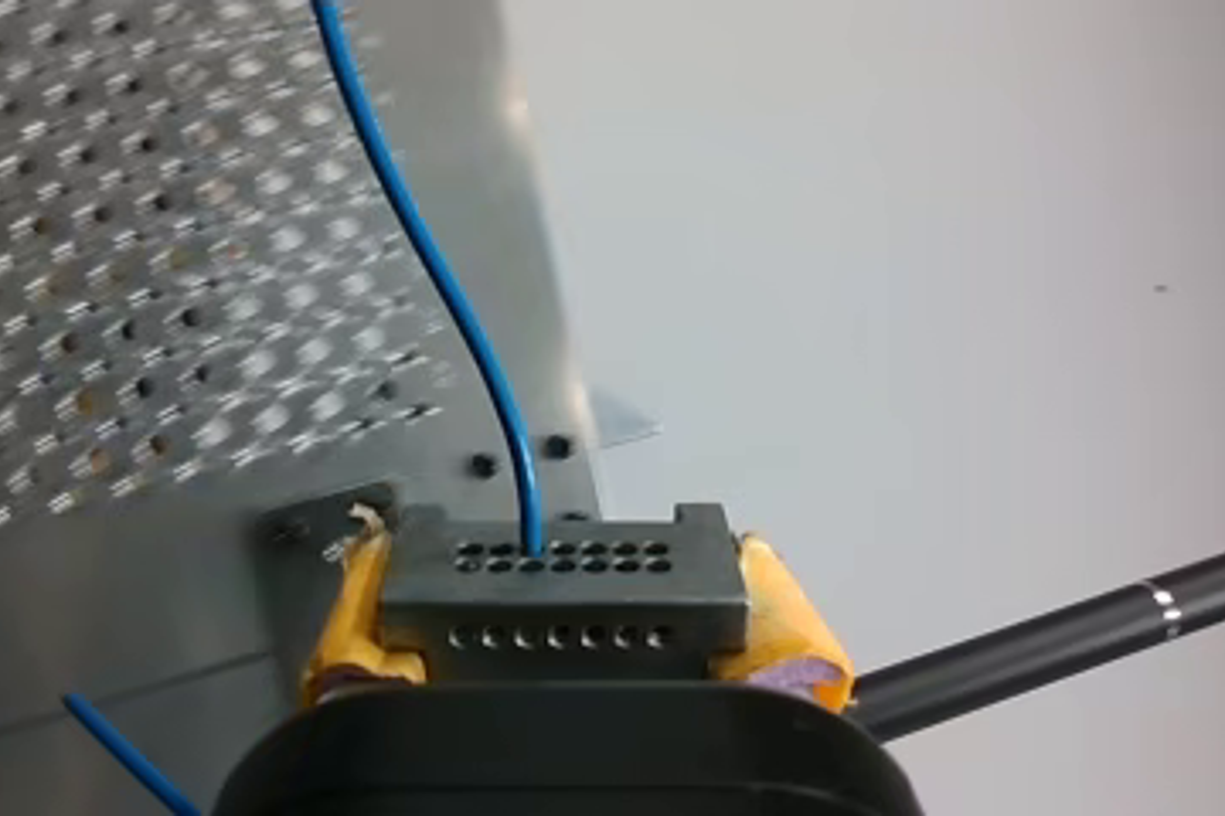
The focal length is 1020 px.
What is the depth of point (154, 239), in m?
0.35
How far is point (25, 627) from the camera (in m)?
0.35
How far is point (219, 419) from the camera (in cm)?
35.8
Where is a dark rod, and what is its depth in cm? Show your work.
Position in the image: (1063, 640)
Endpoints: (1052, 613), (1073, 674)
Size in the image = sqrt((1073 - 1052)**2 + (674 - 613)**2) = 65 px
Physical size ~ 2.8 cm
Distance from the camera = focal length * physical size / size in the image = 1020 * 2.8 / 65 = 43.9 cm
